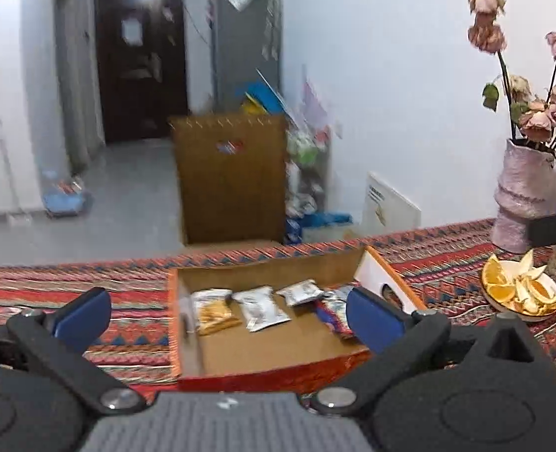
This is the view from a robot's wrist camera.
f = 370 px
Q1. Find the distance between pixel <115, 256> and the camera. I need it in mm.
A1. 2086 mm

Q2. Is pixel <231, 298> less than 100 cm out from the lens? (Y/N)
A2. Y

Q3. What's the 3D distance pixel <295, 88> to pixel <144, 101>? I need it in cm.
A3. 257.1 cm

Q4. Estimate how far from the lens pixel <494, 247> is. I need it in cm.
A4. 74.7 cm

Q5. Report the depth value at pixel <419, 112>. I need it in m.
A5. 1.254 m

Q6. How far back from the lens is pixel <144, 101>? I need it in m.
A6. 4.321 m

